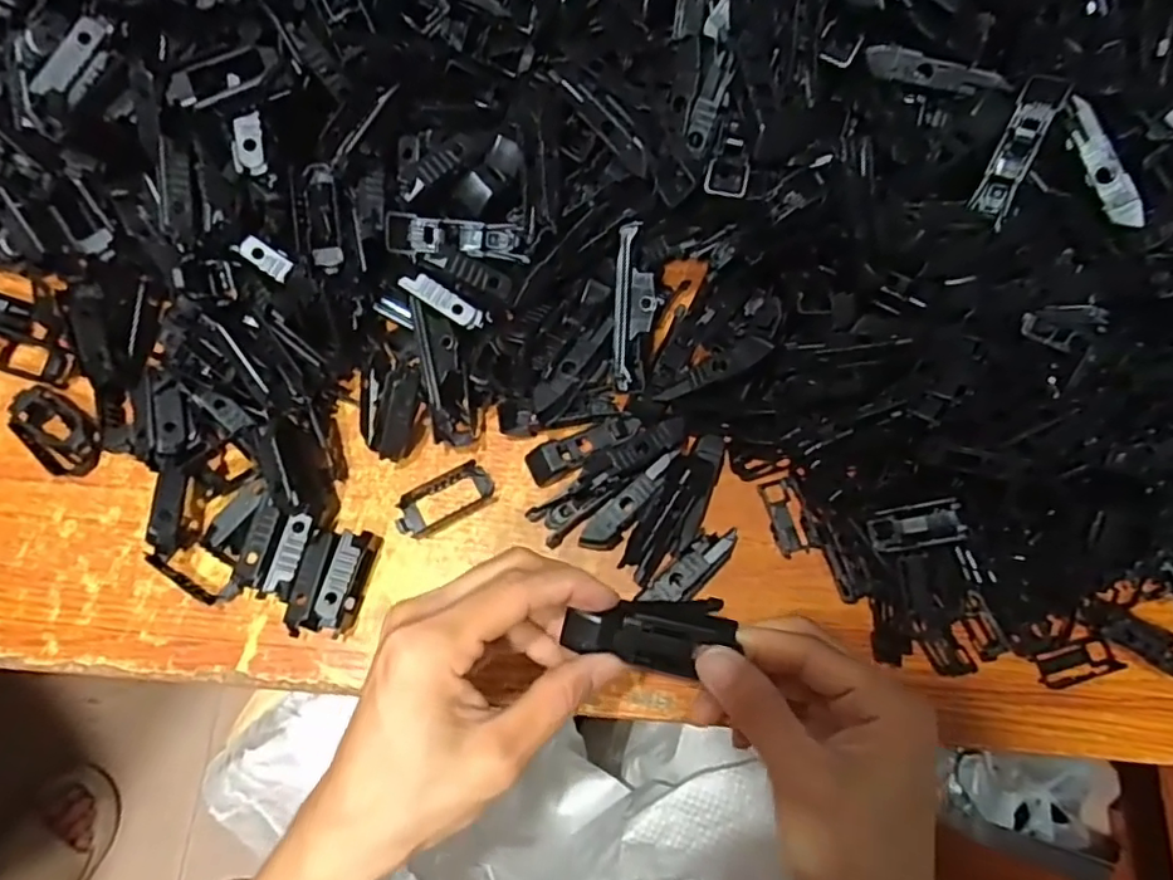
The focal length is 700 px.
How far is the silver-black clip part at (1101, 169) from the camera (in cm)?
31.7
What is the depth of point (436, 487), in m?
0.358
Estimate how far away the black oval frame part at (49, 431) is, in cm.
36.2
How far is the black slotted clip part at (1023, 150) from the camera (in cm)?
32.8
